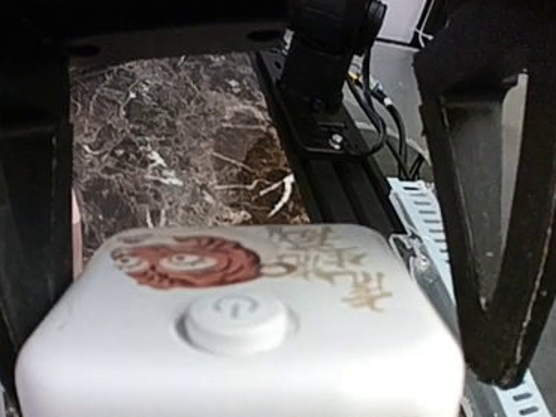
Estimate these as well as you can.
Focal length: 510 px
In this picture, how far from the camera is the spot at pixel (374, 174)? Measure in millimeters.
The spot at pixel (374, 174) sits about 448 millimeters away.
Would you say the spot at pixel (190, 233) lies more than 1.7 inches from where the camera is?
Yep.
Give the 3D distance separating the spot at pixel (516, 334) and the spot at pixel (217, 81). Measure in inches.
18.2 inches or so.
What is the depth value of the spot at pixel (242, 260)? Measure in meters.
The spot at pixel (242, 260) sits about 0.083 meters away.
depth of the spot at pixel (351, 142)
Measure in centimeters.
Estimated at 46.1 centimeters.
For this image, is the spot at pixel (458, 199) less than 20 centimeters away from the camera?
Yep.
